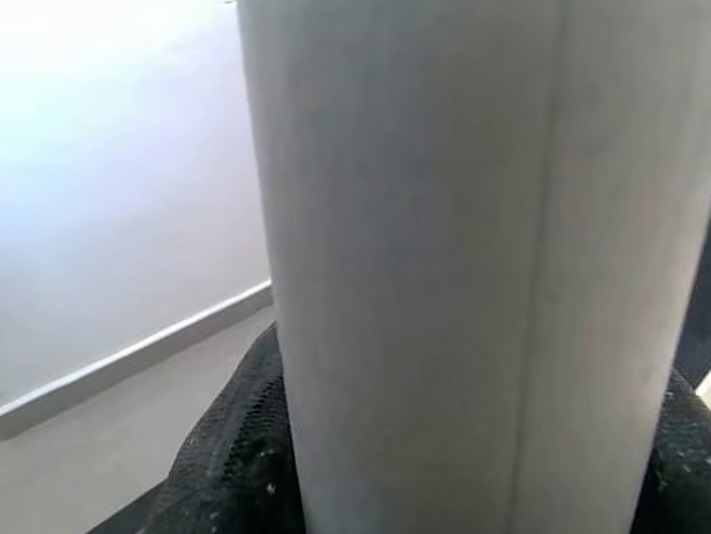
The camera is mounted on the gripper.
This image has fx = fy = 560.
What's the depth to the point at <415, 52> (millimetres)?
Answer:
50 mm
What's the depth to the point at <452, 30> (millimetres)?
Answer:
49 mm
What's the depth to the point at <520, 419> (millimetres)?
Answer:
61 mm
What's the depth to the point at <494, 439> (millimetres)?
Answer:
61 mm
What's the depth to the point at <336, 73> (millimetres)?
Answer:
54 mm
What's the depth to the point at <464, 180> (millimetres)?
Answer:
53 mm
